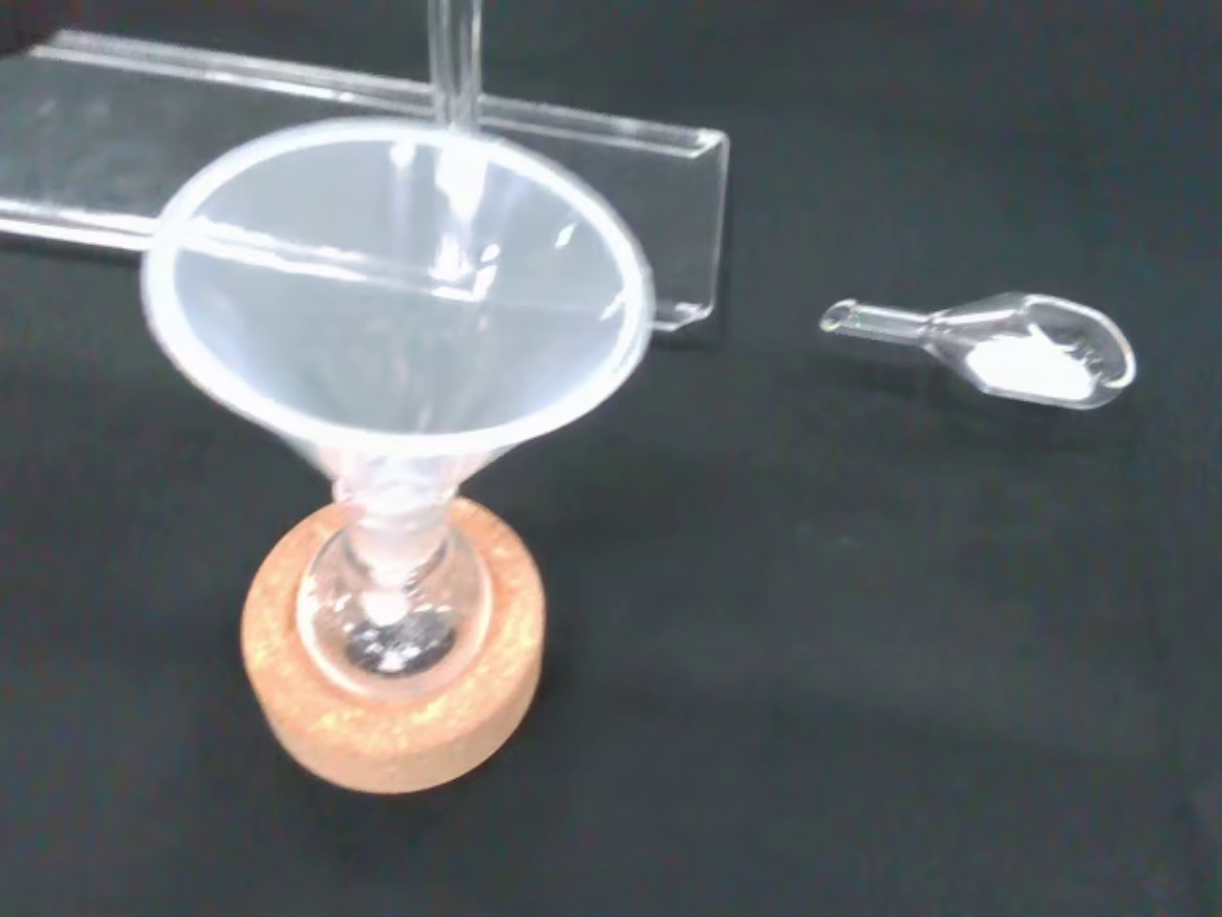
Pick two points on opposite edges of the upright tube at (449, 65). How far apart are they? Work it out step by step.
Actual size ≈ 1.6 cm
Edge pixels: (430, 65), (480, 65)
Size in the image = 480 - 430 = 50 px
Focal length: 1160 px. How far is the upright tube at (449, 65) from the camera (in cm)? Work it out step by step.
Depth = focal length · actual size / size in the image = 1160 · 1.6 / 50 = 37.1 cm
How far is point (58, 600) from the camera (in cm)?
34.1
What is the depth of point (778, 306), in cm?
42.9
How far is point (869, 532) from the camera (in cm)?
37.6
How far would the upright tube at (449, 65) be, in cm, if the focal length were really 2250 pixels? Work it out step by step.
Depth = focal length · actual size / size in the image = 2250 · 1.6 / 50 = 72.0 cm
